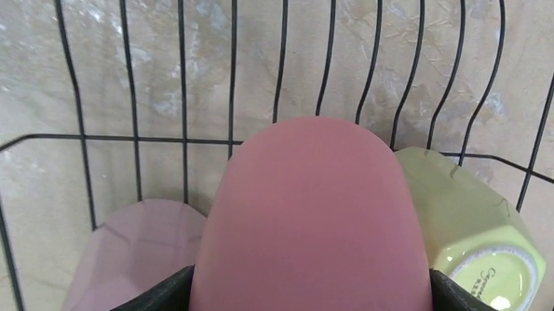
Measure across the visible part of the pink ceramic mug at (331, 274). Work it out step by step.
True size ≈ 6.6 cm
Edge pixels: (195, 274), (427, 274)
Size in pixels = 427 - 195 = 232 px
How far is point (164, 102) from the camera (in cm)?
24.3
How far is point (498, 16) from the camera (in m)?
0.28
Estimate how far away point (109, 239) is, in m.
0.22
